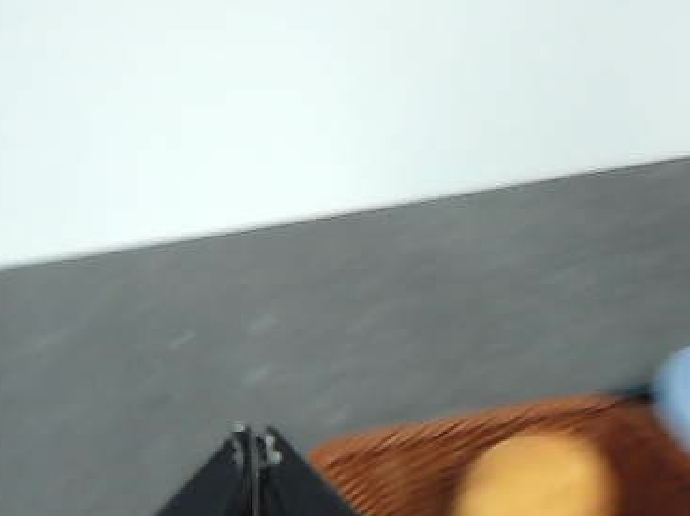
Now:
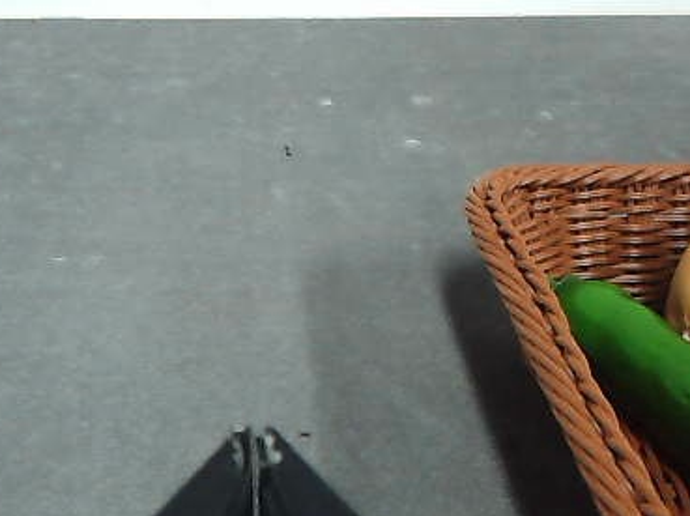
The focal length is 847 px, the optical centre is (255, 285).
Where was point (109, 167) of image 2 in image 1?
[6, 450]
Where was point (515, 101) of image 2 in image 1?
[335, 315]
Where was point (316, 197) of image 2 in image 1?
[187, 451]
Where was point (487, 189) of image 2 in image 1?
hidden
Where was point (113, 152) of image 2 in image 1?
[6, 432]
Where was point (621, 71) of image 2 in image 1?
[415, 268]
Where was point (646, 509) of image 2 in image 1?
out of view
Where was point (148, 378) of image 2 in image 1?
out of view
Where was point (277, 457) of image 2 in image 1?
on the gripper
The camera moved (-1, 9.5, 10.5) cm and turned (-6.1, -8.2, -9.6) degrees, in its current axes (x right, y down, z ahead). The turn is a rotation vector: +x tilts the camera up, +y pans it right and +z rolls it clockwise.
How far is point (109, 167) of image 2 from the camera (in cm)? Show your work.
Match in image 1: (6, 450)
Lens distortion: small
Without the rotation = (6, 450) rotated by (6.1, 8.2, 9.6) degrees = (120, 323)
Shift in y = 323 - 167 = 156 px
Pixels from centre = 323 - 285 = 38 px
Depth = (focal length · move down - pixels from centre · move ahead) / shift = (847 · 9.5 - 38 · 10.5) / 156 = (8046.5 - 399) / 156 = 7647.5 / 156 = 49.0 cm
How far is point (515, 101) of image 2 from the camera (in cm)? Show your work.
Match in image 1: (335, 315)
Lens distortion: small
Without the rotation = (335, 315) rotated by (6.1, 8.2, 9.6) degrees = (461, 248)
Shift in y = 248 - 101 = 147 px
Pixels from centre = 248 - 285 = -37 px
Depth = (focal length · move down - pixels from centre · move ahead) / shift = (847 · 9.5 - (-37) · 10.5) / 147 = (8046.5 - (-388.5)) / 147 = 8435 / 147 = 57.4 cm
